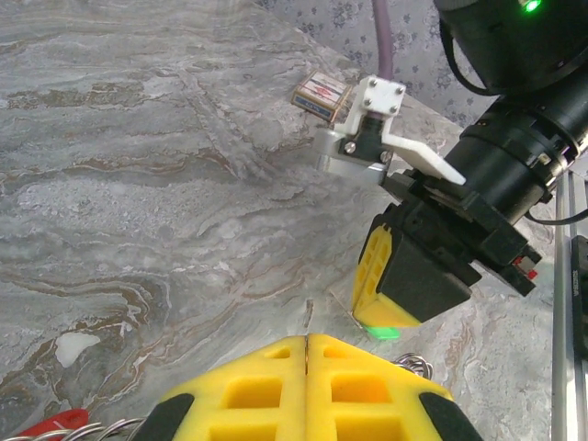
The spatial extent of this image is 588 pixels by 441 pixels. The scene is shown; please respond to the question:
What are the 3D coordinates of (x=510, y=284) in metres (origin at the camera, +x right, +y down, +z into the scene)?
(0.110, 0.033, 0.185)

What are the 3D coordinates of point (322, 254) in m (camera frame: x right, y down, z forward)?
(0.020, 0.028, 0.308)

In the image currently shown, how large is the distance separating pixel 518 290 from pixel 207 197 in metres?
0.236

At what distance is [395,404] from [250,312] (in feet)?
0.656

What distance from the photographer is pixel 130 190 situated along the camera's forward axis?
0.287m

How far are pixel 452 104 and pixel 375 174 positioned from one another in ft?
1.804

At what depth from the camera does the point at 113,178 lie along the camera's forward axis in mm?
289

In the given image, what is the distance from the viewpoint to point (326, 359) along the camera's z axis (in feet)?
0.251

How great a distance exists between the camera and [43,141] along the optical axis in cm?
29.1

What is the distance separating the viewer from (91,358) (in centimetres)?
20.1

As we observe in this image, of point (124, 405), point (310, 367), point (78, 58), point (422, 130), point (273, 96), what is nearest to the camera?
point (310, 367)

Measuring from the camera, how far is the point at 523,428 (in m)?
0.260

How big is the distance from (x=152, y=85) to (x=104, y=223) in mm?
198

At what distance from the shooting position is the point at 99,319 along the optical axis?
216mm

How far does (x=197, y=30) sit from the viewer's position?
51.0cm

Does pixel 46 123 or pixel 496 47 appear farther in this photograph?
pixel 46 123

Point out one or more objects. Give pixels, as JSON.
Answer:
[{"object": "red key", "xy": [41, 427]}, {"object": "keyring", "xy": [415, 365]}]
